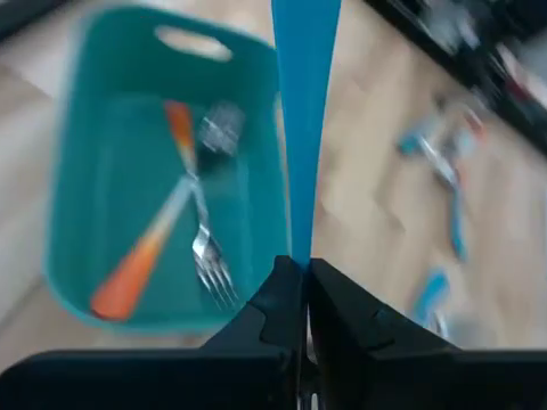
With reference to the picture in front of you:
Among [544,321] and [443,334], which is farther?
[544,321]

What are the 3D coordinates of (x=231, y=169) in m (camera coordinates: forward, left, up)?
(0.311, 0.035, 0.030)

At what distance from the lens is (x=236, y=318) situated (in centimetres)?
6.8

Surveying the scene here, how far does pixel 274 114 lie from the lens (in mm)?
293

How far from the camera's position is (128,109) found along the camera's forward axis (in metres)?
0.289

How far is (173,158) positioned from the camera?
0.957 feet

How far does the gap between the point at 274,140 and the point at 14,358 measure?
21.8 cm

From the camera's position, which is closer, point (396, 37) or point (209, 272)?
point (209, 272)

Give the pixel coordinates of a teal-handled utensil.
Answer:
[304, 125]

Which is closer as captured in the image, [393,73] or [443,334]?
[443,334]

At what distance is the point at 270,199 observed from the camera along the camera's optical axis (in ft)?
0.916

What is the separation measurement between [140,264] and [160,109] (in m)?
0.143

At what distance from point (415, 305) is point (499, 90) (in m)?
0.358

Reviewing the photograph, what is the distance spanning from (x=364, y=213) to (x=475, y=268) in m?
0.148

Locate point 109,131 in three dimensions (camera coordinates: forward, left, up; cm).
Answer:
(27.6, 12.3, 5.5)

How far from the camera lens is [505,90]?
519 millimetres

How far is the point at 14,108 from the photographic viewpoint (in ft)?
0.853

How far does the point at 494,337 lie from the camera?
37.0 centimetres
